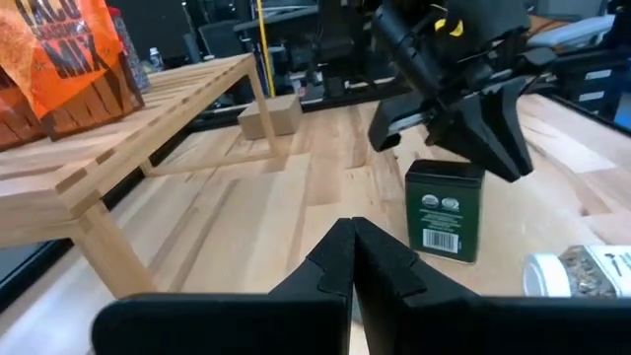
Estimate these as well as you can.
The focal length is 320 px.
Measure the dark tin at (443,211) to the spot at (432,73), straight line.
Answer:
around 11.9 cm
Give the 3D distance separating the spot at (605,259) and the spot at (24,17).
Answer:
around 40.5 cm
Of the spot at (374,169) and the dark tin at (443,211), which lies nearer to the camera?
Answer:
the dark tin at (443,211)
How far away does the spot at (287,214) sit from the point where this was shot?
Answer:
around 40.6 cm
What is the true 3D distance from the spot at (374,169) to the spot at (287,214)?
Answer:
around 14.4 cm
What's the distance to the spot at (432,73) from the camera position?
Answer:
around 27.4 cm
